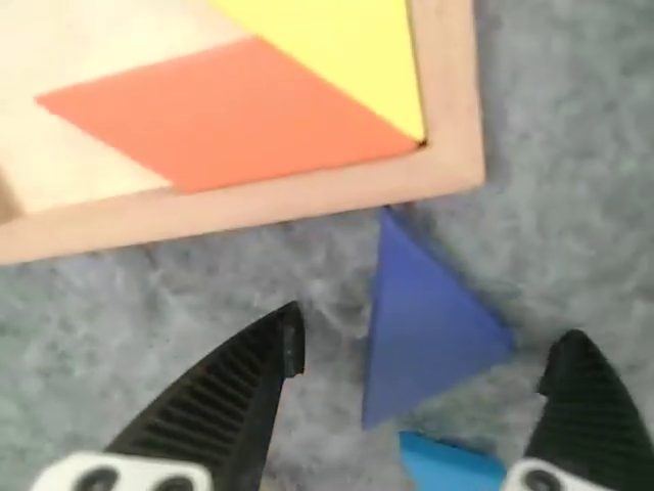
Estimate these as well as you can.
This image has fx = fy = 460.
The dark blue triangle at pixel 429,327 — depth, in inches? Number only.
4.6
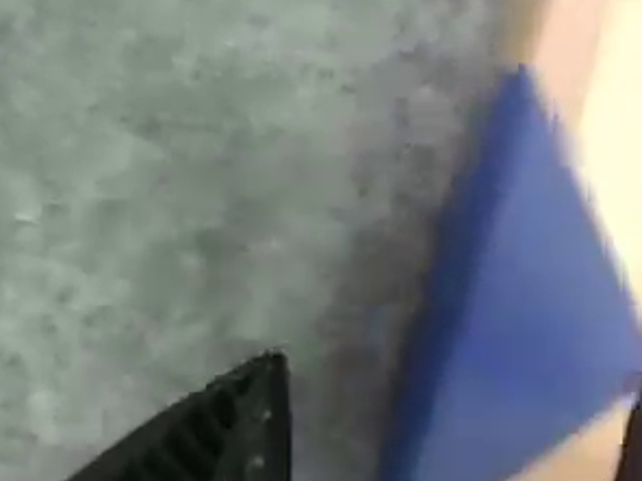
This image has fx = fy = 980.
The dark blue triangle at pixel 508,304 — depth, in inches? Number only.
5.4
